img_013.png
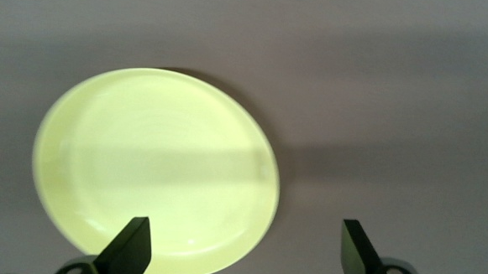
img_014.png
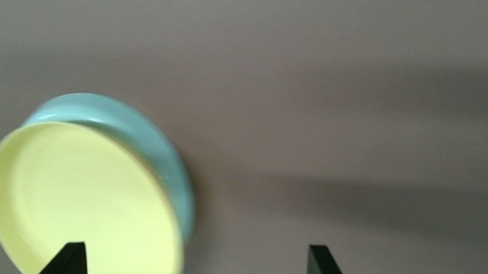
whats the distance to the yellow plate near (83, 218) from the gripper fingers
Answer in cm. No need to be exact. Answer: roughly 20 centimeters
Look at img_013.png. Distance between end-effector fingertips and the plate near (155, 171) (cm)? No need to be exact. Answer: roughly 13 centimeters
